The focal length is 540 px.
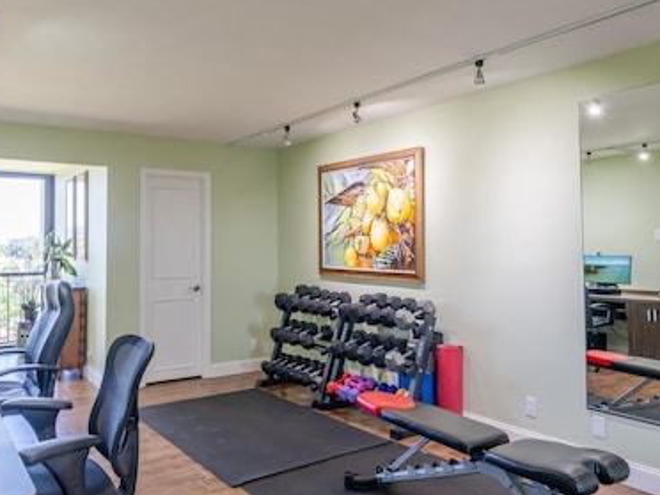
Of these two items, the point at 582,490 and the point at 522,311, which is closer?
the point at 582,490

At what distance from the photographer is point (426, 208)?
4.56 metres

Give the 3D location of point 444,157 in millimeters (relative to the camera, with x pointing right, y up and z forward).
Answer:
(903, 723, 4429)

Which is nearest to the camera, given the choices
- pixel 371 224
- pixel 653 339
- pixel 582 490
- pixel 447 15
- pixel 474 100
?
pixel 582 490

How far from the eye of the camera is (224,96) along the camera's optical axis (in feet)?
13.7

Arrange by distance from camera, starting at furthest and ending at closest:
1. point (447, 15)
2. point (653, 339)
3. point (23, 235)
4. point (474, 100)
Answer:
point (23, 235), point (474, 100), point (653, 339), point (447, 15)

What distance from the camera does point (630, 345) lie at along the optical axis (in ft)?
11.6

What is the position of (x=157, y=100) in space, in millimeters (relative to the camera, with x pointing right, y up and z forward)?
(-1377, 1166, 4200)

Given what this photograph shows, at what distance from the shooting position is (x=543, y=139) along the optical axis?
12.4 ft

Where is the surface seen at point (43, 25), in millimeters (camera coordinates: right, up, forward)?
(-1531, 1183, 2784)

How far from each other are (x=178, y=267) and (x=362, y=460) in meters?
3.09

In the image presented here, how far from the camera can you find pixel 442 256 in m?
4.43

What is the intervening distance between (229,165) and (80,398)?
9.49 feet

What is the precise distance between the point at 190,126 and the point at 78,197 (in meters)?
1.82

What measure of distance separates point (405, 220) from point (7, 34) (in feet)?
10.5

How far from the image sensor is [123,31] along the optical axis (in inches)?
114

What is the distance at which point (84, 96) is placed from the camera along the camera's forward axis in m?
4.03

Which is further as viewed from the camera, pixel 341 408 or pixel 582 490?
pixel 341 408

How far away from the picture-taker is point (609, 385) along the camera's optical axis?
3.48 metres

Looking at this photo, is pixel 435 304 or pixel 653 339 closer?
pixel 653 339

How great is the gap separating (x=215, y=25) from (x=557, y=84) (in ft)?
7.43

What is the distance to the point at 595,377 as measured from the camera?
3.52 metres

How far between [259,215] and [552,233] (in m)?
3.45
